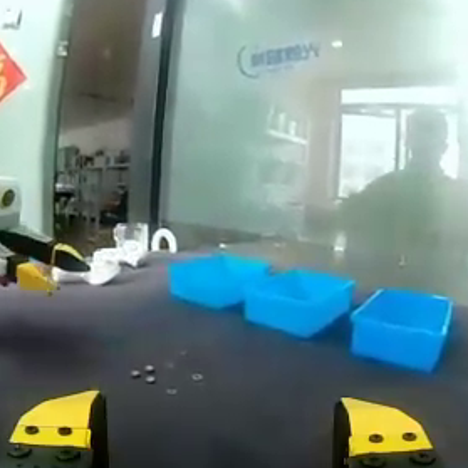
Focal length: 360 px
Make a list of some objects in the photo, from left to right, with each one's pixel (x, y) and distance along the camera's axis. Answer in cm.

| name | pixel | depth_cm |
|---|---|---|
| blue plastic bin | [213, 280] | 55.0 |
| blue plastic bin | [297, 302] | 45.6 |
| blue plastic bin | [408, 329] | 35.4 |

